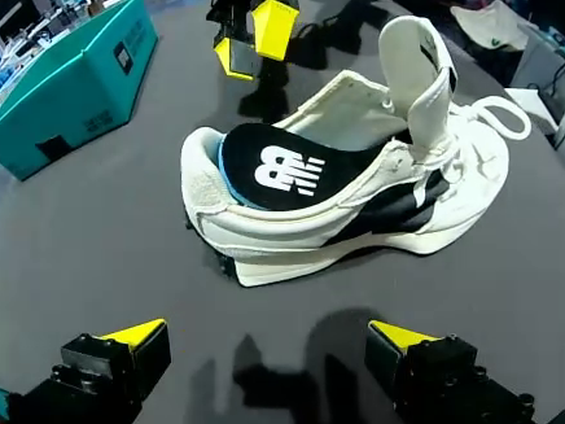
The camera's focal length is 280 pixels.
depth from camera for the spot at 263,112
Give it in cm. No need to be exact. Format: JSON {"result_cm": 32}
Estimate the distance between the camera and the spot at 399,26. Give it in cm. No need to be exact. Format: JSON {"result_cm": 11}
Which is more close to camera, the spot at 355,21 or the spot at 500,184? Format: JSON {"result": "spot at 500,184"}
Estimate the real-world distance between the spot at 328,257 and the spot at 399,26. Give it in cm. No need to be exact. Format: JSON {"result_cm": 17}
For this image, is the spot at 328,257 less than 40 centimeters away from the camera? Format: JSON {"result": true}
Distance from the spot at 500,184 to the spot at 355,21, in cm? No need to be exact. Format: JSON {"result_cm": 45}
Not the pixel distance, the real one: how far is the spot at 263,112 from the spot at 354,300, in cm? No need to be exact. Format: JSON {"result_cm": 24}
